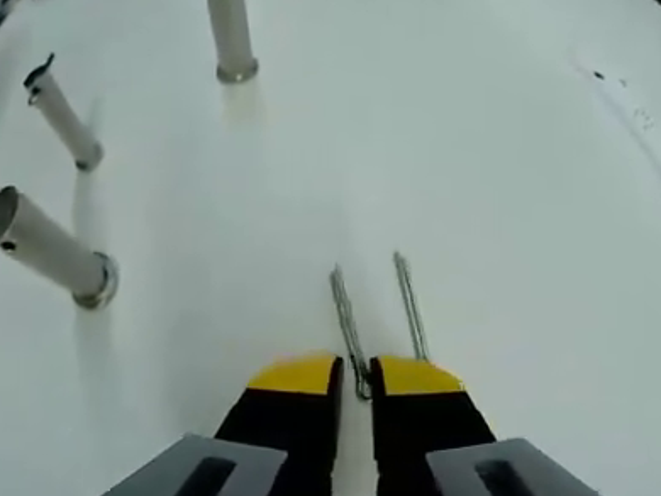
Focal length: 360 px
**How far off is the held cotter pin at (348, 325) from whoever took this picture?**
approx. 0.135 m

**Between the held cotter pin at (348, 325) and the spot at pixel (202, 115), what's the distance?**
approx. 0.131 m

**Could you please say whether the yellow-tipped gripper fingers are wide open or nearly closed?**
The yellow-tipped gripper fingers are nearly closed.

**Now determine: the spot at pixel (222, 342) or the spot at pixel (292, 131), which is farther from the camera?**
the spot at pixel (292, 131)

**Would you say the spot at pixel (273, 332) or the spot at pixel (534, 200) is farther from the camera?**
the spot at pixel (534, 200)

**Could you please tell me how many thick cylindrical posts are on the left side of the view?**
Three posts

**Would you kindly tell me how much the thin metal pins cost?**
I'm sorry, but I can't tell the price of the thin metal pins from the photo.

